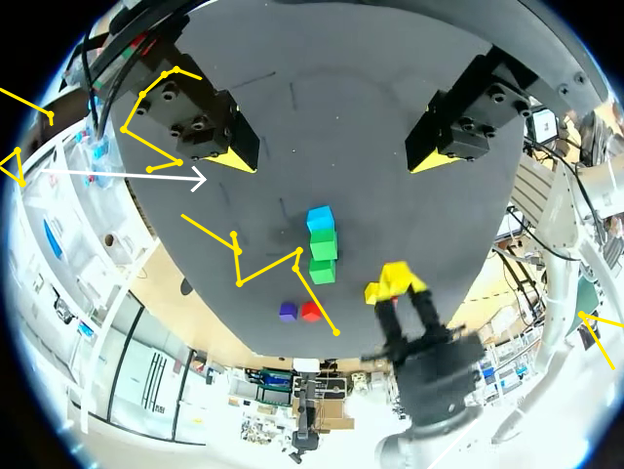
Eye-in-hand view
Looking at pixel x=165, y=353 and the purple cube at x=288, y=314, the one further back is pixel x=165, y=353.
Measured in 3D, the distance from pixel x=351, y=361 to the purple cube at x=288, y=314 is 2.938 metres.
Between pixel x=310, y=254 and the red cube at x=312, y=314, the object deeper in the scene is the red cube at x=312, y=314.
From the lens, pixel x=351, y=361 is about 2.783 metres away.
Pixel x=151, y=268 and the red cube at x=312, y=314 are 2.214 metres apart.
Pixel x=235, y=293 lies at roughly 0.428 metres from the camera.
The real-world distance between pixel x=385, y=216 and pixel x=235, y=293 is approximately 0.356 metres.
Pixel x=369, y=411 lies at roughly 2.819 metres from the camera.
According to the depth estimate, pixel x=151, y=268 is 1.623 metres from the camera.
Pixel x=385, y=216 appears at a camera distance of 0.290 metres.
